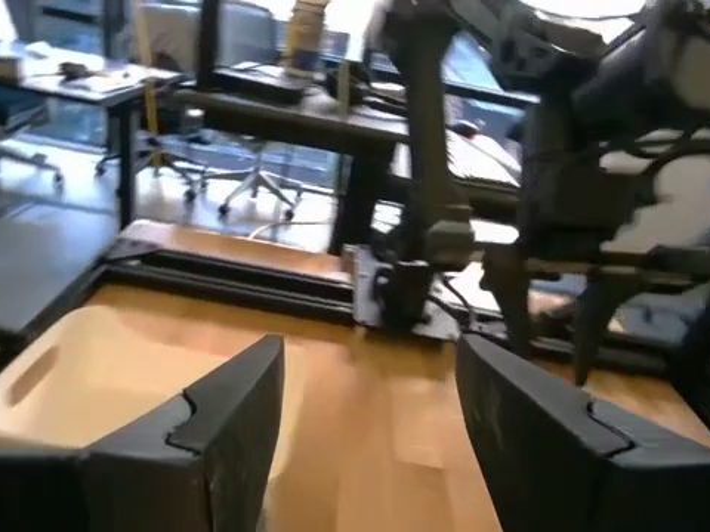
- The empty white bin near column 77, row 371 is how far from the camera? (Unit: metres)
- 0.373 meters
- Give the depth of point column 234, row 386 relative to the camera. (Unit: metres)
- 0.074 meters
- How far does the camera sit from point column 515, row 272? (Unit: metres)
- 0.337 meters
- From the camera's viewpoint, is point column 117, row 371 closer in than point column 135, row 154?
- yes
